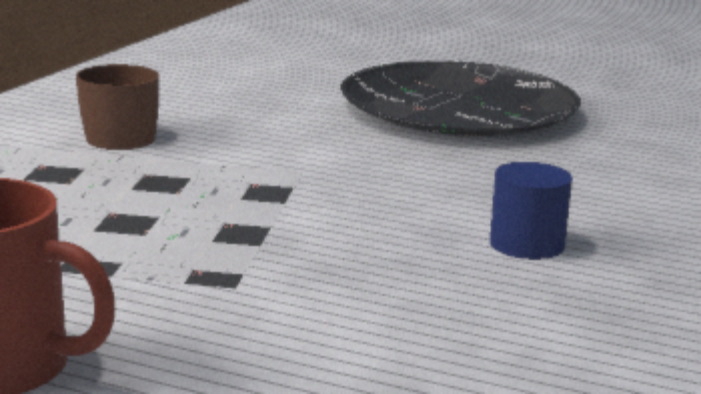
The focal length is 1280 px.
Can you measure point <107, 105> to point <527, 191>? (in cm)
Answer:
~34.2 cm
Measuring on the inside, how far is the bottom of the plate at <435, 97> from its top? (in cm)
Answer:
~1.4 cm
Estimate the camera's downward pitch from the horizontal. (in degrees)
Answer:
~21 degrees
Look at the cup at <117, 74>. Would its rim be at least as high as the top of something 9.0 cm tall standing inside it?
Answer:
Nope
